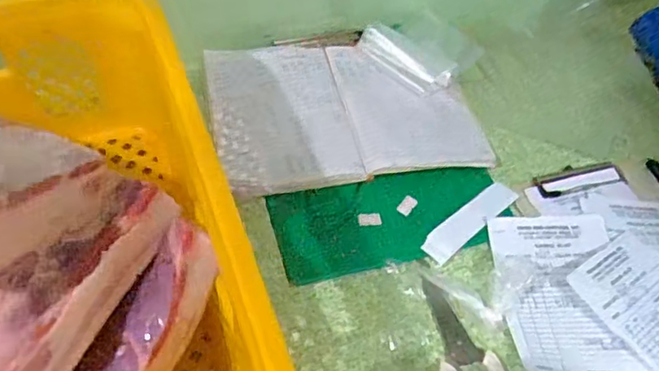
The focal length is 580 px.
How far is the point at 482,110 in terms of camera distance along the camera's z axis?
64.6 cm

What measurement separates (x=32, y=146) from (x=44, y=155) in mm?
16

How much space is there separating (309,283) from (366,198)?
0.104 meters

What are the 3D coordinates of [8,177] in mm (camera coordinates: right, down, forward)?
(-176, -4, 316)

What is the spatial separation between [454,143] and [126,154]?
0.324 metres

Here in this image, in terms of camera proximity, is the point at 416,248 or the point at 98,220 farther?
the point at 416,248

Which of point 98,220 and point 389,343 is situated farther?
point 389,343

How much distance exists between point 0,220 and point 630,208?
515 mm

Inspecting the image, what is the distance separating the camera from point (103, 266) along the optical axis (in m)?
0.358

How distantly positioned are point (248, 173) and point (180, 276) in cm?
18.6

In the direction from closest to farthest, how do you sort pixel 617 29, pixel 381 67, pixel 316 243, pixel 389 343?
pixel 389 343
pixel 316 243
pixel 381 67
pixel 617 29

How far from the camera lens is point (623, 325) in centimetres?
46.4

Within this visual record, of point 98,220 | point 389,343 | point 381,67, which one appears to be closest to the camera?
point 98,220

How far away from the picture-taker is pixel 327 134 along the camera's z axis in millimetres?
590

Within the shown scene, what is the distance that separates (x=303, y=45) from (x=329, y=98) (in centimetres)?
9.1

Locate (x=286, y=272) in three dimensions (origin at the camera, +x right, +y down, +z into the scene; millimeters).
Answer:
(-37, 76, 499)

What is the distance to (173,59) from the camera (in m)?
0.429

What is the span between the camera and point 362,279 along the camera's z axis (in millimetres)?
500

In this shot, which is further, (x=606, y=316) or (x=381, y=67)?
(x=381, y=67)

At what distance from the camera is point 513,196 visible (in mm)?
552

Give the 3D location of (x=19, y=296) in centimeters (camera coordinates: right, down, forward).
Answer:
(-19.2, 6.9, 35.7)

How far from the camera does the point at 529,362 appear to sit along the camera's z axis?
44.8cm

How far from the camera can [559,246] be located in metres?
0.514
